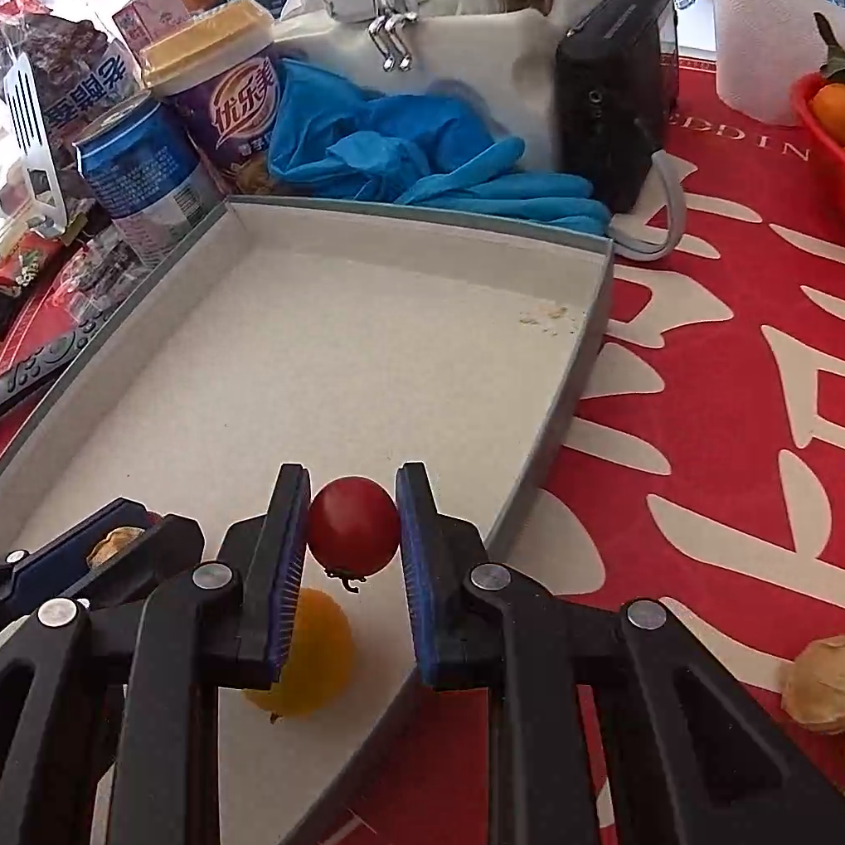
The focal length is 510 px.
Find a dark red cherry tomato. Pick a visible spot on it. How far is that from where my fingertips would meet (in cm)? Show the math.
Where the fingertips would meet: pixel (356, 489), depth ≈ 12.9 cm
Dark red cherry tomato: pixel (354, 531), depth ≈ 10.6 cm
Ahead = object depth - fingertip depth = 10.6 - 12.9 = -2.3 cm
Right of the fingertips ≈ -0.1 cm
Down from the fingertips ≈ 0.3 cm
Distance = √(ahead² + right² + down²) = √((-2.3)² + (-0.1)² + 0.3²) = 2.3 cm
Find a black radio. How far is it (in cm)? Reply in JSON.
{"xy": [617, 66], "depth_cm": 16.4}
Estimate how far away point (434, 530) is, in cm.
9.3
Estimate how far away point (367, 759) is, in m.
0.094
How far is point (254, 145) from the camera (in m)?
0.275
